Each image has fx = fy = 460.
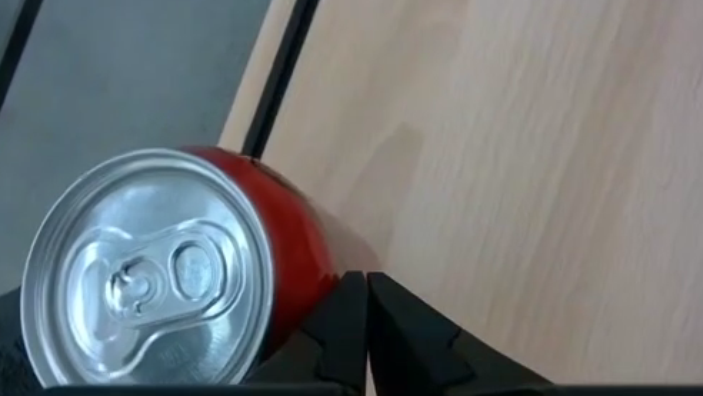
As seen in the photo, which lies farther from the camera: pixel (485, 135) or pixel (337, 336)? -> pixel (485, 135)
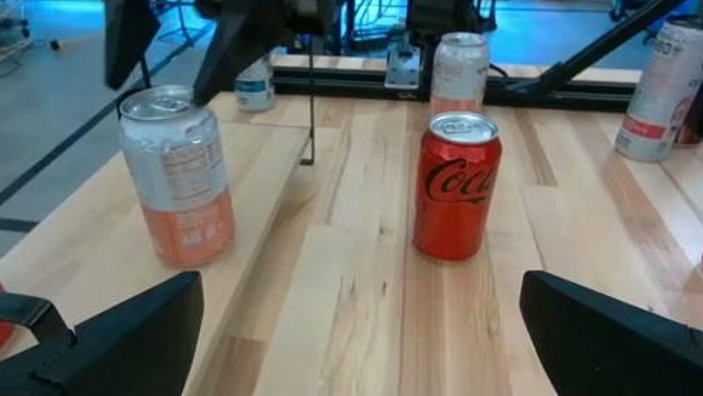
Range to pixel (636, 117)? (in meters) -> ~0.565 m
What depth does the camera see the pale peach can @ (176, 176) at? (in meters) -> ~0.304 m
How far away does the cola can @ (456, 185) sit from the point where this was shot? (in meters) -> ~0.370 m
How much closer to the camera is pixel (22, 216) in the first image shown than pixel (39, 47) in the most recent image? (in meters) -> 2.399 m
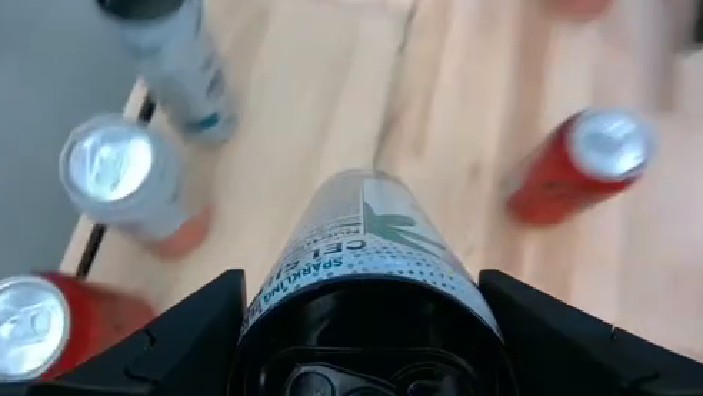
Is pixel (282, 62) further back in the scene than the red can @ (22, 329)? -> yes
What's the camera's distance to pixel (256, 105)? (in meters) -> ~0.407 m
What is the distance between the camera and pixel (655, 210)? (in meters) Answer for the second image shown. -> ~0.497 m
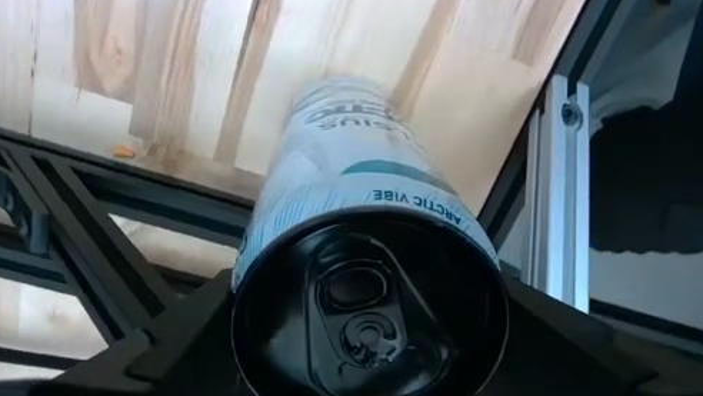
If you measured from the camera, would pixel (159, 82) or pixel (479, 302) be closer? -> pixel (479, 302)
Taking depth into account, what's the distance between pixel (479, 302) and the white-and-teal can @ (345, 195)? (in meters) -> ~0.033 m
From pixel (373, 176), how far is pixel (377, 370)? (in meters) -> ~0.039 m
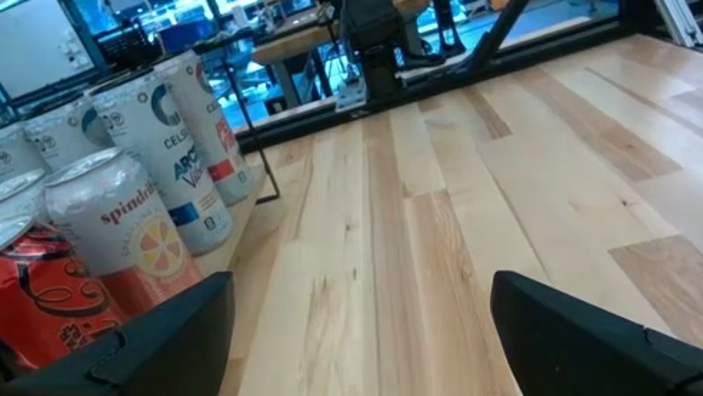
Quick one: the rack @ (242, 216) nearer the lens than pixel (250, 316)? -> no
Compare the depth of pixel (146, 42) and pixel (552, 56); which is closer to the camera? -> pixel (552, 56)
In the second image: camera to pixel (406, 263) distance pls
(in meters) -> ~0.421 m
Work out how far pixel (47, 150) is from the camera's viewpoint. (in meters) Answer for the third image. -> ~1.272 m
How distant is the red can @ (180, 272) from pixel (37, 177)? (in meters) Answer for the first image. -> ~1.466 m
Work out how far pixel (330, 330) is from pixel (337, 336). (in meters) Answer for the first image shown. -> ~0.003 m
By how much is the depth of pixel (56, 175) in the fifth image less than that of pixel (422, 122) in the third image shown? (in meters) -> 0.176 m
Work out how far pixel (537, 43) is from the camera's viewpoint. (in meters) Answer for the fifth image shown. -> ~0.699 m
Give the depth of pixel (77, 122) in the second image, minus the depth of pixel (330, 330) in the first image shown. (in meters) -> 2.422 m
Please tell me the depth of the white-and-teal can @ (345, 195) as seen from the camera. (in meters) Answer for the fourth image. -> ~0.090 m
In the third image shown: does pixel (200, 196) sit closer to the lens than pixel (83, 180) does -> no
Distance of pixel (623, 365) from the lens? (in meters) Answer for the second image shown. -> ~0.078 m
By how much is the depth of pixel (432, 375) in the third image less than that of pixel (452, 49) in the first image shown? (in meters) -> 0.127 m
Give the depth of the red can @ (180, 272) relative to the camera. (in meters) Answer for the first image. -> ~0.089 m
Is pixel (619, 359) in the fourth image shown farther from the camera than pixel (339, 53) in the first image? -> no
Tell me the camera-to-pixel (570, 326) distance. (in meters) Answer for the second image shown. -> ~0.091 m
